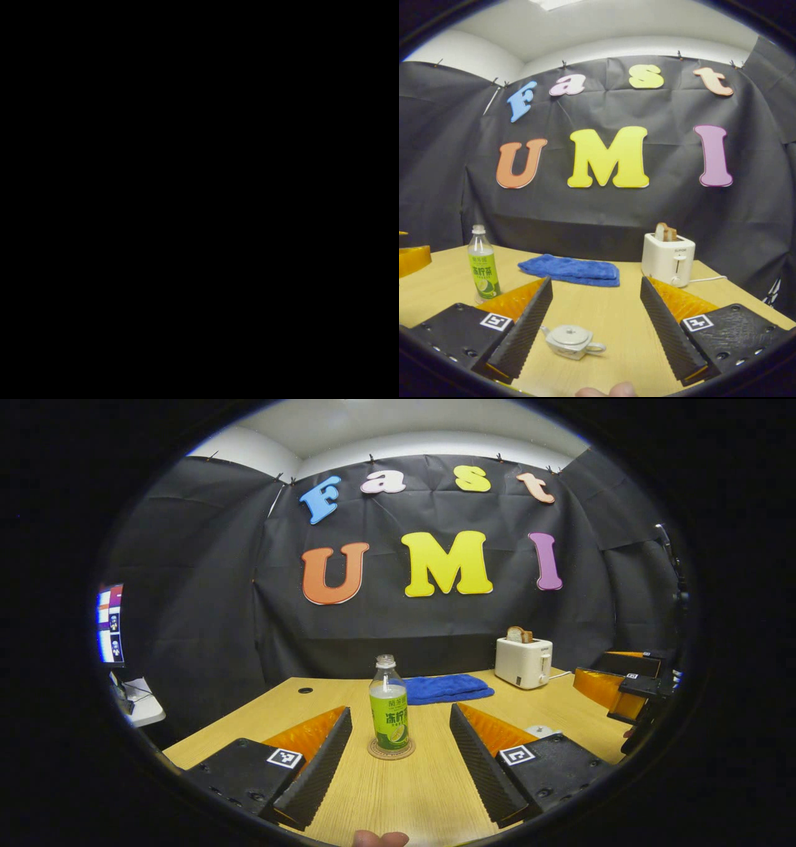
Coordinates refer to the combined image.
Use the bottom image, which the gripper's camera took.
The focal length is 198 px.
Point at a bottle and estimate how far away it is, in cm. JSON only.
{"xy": [388, 703], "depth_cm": 27.4}
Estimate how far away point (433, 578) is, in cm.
69.4
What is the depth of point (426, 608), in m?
0.692
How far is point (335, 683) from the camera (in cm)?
67.2
